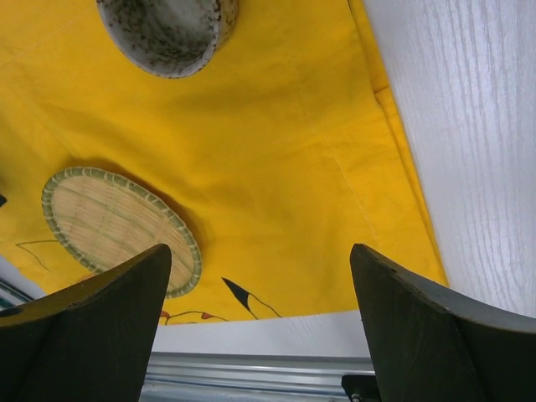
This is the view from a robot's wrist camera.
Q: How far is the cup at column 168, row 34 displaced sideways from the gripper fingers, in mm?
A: left: 60 mm
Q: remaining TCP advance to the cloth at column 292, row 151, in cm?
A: about 10.5 cm
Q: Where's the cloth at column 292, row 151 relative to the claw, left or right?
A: right
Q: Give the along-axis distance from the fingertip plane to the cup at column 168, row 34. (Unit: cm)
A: about 13.8 cm
